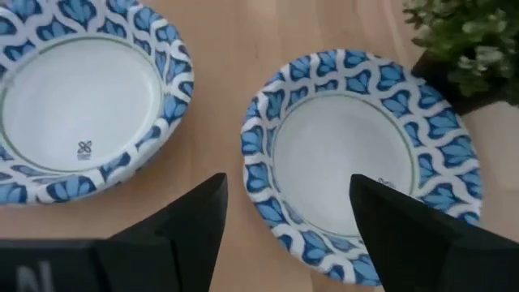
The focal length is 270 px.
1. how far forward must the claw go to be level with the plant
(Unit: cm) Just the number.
5.1
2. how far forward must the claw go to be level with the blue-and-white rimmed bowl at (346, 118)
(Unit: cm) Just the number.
15.0
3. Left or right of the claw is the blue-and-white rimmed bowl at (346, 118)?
right
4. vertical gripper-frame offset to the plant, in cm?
6.5 up
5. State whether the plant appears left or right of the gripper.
right
